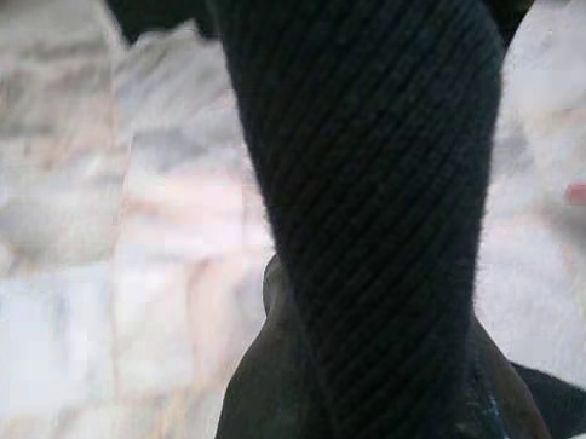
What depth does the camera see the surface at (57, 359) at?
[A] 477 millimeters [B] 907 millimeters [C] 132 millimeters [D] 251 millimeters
B
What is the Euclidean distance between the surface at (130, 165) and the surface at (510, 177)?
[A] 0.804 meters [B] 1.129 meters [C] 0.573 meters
A
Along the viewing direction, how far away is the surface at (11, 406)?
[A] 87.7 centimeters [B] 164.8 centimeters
A
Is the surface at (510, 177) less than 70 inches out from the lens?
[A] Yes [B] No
A
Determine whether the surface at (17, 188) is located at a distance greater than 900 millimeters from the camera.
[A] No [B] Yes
B
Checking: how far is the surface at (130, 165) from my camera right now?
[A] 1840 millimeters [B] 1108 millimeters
B
